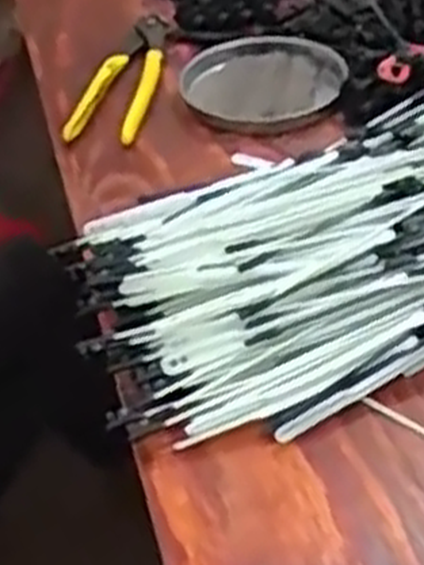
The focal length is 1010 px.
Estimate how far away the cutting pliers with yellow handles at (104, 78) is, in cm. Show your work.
Endpoints: (145, 16), (69, 144)
Physical size ≈ 12.8 cm
Apparent size = sqrt((145 - 69)^2 + (144 - 16)^2) = 149 px
Depth = focal length * physical size / apparent size = 1010 * 12.8 / 149 = 86.8 cm
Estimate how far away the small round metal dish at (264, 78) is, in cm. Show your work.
Endpoints: (178, 80), (347, 80)
Physical size ≈ 13.9 cm
Apparent size = 347 - 178 = 169 px
Depth = focal length * physical size / apparent size = 1010 * 13.9 / 169 = 83.1 cm
